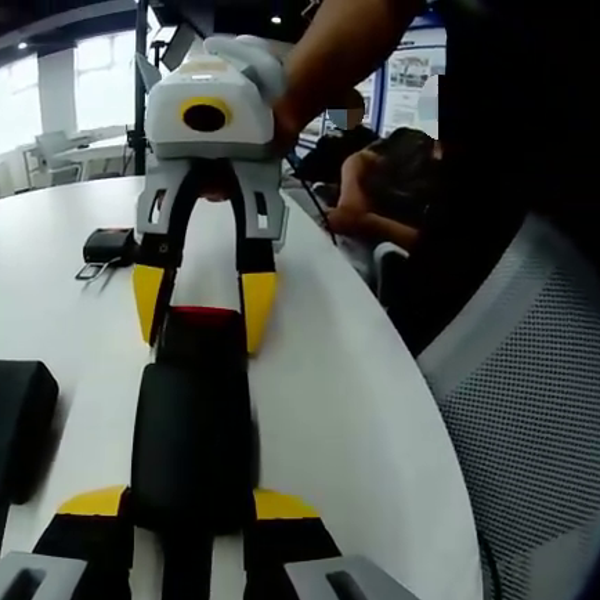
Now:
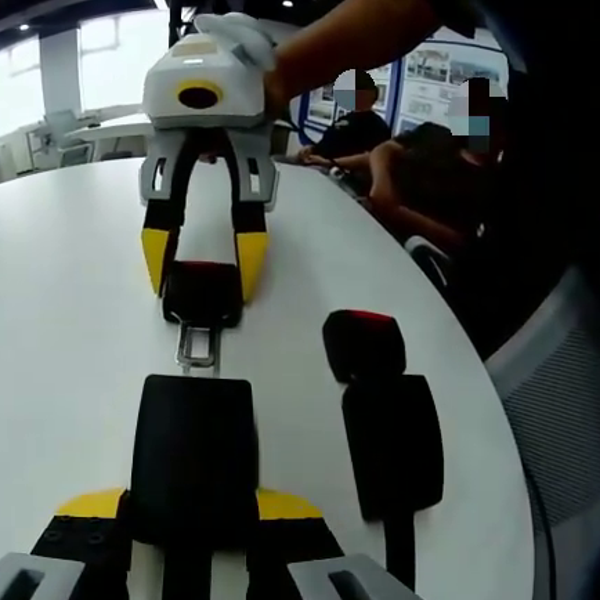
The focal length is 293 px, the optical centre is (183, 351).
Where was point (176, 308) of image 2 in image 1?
moved
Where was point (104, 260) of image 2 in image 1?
[21, 273]
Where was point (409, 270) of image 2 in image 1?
[333, 265]
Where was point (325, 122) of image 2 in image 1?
[314, 139]
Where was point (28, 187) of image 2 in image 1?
out of view
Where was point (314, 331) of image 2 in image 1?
hidden
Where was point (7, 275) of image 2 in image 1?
out of view
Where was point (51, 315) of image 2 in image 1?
out of view
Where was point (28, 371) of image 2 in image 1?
out of view
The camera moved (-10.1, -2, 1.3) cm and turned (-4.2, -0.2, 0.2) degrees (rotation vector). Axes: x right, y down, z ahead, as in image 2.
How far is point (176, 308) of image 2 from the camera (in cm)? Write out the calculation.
Match in image 1: it moved, so can't triangulate
Estimated depth: about 18.7 cm
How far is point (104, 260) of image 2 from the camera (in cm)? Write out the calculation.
Match in image 1: (21, 273)
Lens distortion: too large to triangulate
Estimated depth: about 25.4 cm
